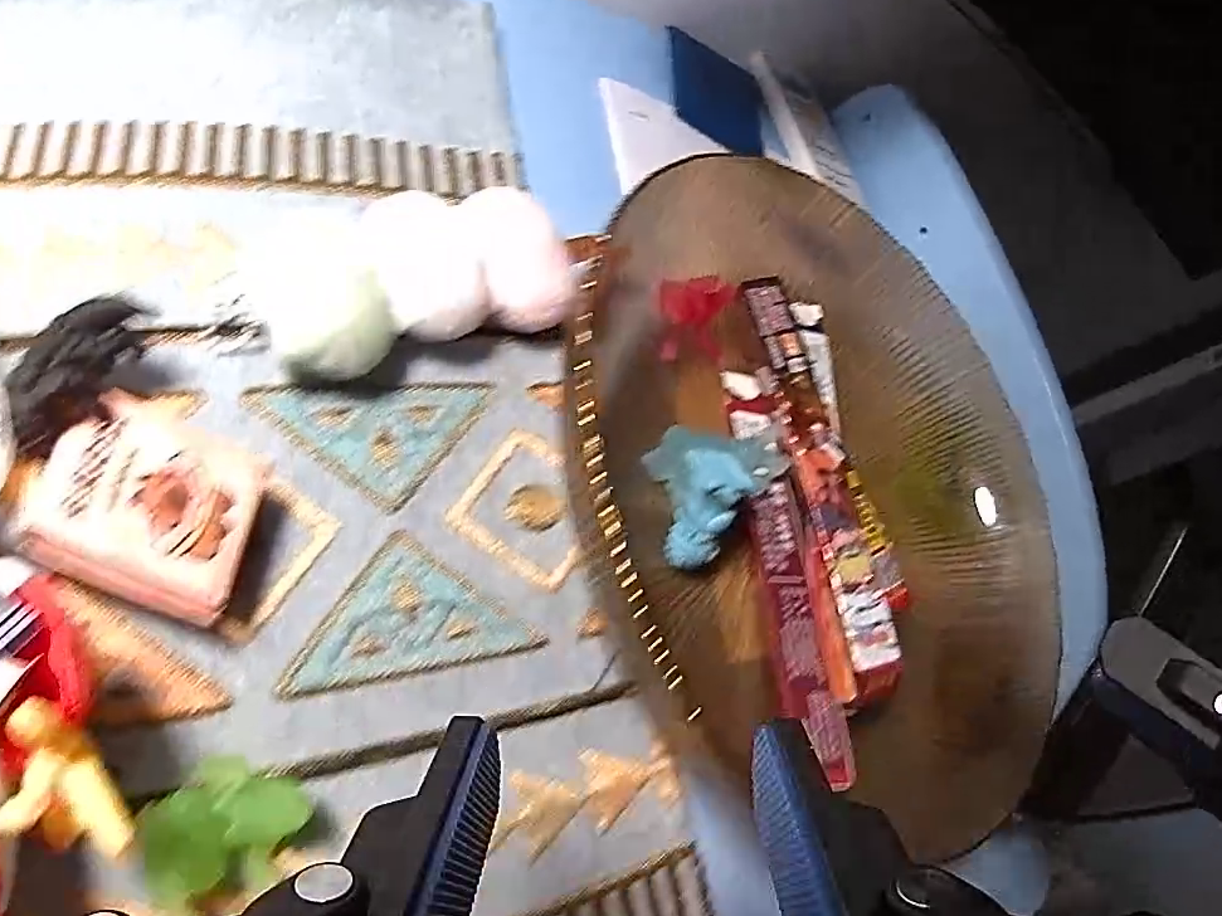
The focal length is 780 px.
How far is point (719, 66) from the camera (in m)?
0.425
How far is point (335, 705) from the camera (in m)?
0.199
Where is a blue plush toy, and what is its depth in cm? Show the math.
Location: (707, 477)
Edges: (652, 450), (734, 515)
Apparent size = √((734 − 652)² + (515 − 450)²) = 105 px
Physical size ≈ 3.8 cm
Depth = focal length × physical size ÷ apparent size = 780 × 3.8 ÷ 105 = 28.2 cm
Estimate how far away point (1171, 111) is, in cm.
38.6
